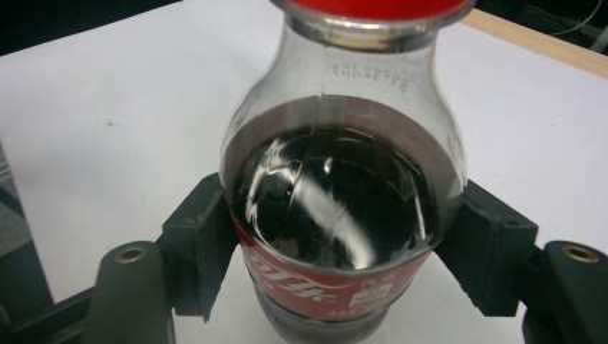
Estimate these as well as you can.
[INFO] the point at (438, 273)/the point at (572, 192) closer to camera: The point at (438, 273)
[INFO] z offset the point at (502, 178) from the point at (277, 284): 15.8 cm
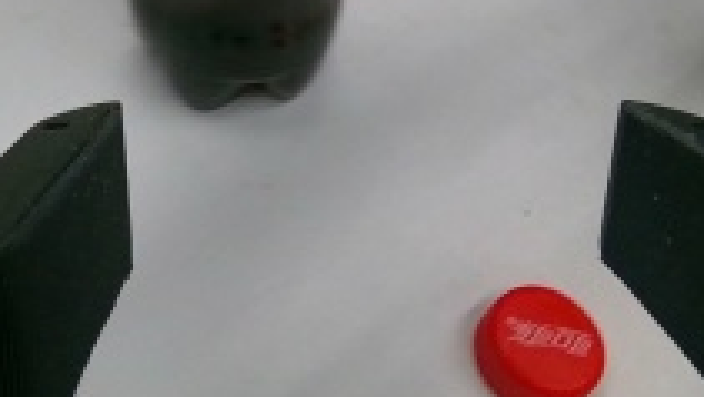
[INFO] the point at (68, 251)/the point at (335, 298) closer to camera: The point at (68, 251)
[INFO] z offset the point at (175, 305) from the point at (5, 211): 10.2 cm
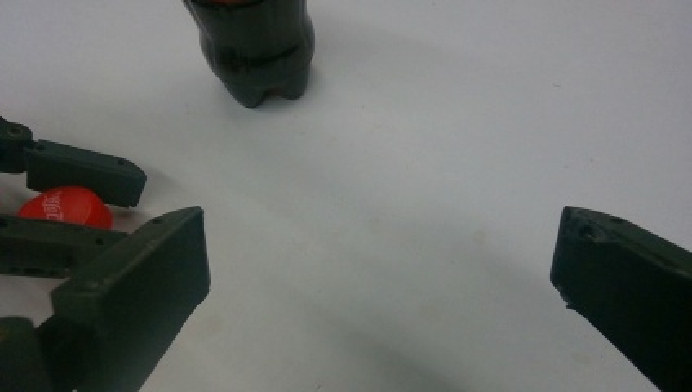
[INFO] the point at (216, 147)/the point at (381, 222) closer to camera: The point at (381, 222)
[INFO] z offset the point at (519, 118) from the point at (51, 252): 7.5 cm
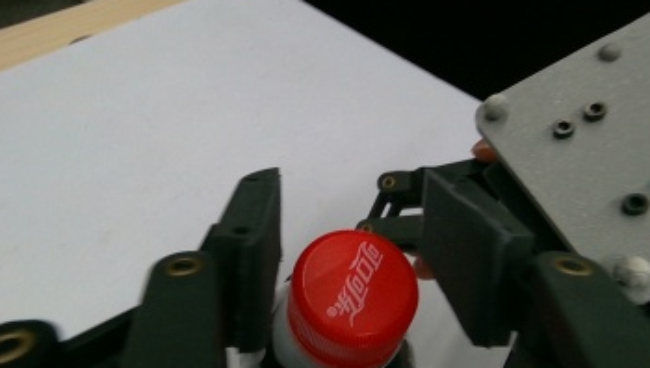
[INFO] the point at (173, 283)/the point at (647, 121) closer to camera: The point at (173, 283)
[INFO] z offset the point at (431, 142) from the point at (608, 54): 32.5 cm
